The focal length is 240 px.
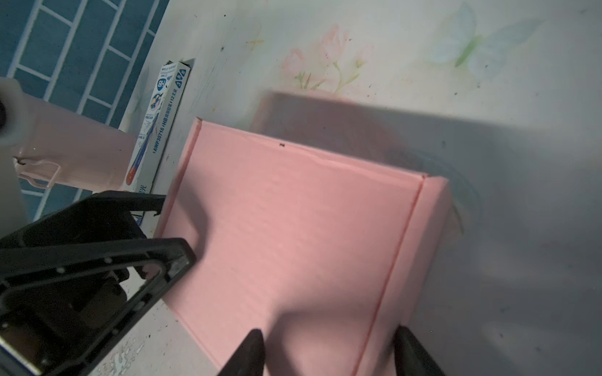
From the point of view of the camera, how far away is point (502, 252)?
9.1cm

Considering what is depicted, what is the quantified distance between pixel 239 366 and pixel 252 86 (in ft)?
0.702

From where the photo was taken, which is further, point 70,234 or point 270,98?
point 270,98

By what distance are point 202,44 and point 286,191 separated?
0.302m

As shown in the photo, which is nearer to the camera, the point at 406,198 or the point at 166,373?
the point at 406,198

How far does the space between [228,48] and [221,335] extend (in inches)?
10.71

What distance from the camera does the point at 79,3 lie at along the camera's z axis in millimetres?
460

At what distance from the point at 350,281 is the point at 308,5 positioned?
8.56 inches

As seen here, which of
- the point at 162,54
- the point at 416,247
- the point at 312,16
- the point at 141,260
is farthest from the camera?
the point at 162,54

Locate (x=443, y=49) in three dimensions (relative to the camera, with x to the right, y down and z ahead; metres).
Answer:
(0.077, -0.070, 0.129)

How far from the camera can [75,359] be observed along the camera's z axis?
0.116 meters

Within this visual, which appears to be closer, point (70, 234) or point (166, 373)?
point (70, 234)

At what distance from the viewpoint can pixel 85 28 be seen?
1.547ft

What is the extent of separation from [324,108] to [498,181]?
0.365 feet

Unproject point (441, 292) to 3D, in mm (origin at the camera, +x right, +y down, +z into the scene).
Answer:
(62, 43, 100)

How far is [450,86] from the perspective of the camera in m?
0.121

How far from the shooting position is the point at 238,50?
271 millimetres

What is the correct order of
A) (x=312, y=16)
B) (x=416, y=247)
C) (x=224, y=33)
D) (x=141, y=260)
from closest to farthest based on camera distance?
(x=416, y=247) → (x=141, y=260) → (x=312, y=16) → (x=224, y=33)

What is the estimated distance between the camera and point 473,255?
0.097 metres

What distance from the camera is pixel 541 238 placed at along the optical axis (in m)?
0.084

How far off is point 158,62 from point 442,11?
42.9 cm

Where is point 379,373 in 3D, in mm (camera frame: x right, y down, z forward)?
(27, 60, 79)

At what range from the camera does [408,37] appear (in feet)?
0.473
